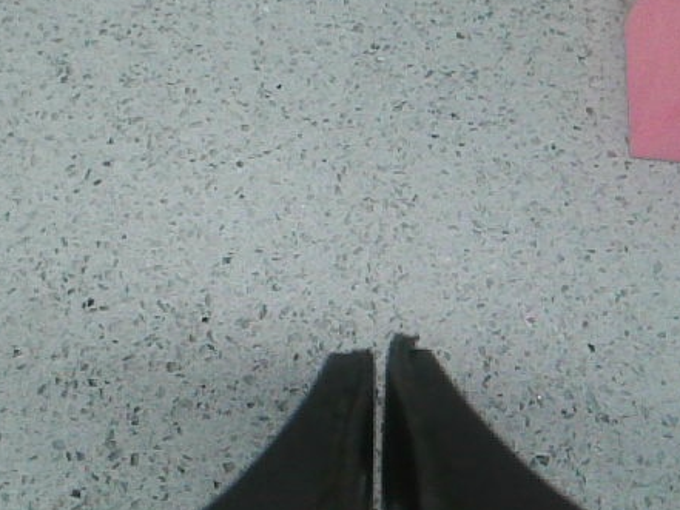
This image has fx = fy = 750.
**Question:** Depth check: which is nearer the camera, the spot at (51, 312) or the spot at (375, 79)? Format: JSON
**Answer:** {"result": "spot at (51, 312)"}

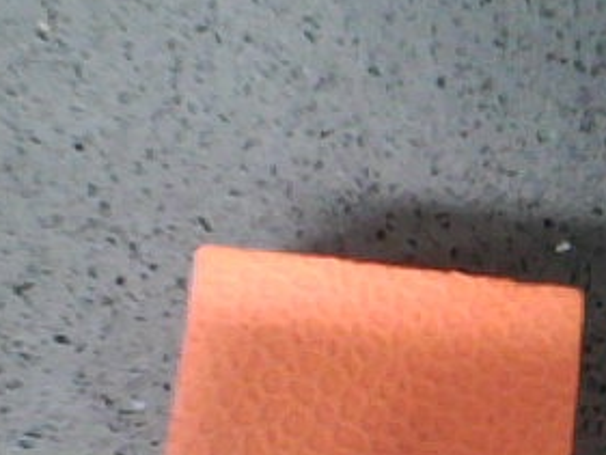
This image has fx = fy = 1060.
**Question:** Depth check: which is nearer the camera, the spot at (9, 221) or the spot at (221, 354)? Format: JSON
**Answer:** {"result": "spot at (221, 354)"}

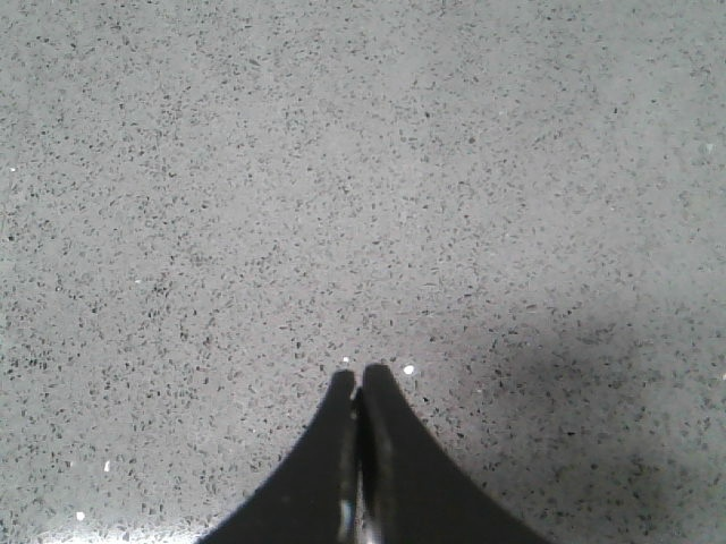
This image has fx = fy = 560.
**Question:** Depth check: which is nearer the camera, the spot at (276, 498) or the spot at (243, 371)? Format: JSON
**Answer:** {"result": "spot at (276, 498)"}

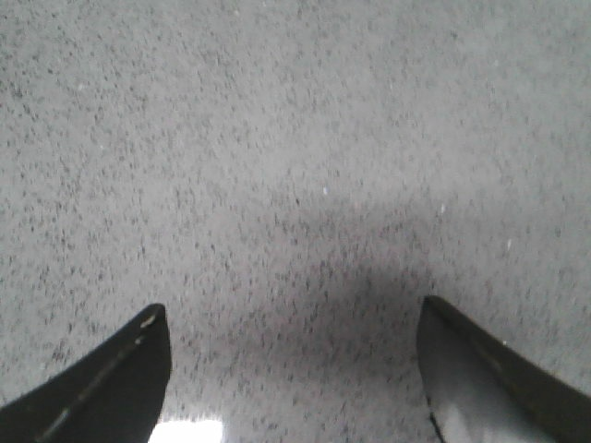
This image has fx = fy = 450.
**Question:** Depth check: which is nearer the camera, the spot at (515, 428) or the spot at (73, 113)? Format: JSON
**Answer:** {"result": "spot at (515, 428)"}

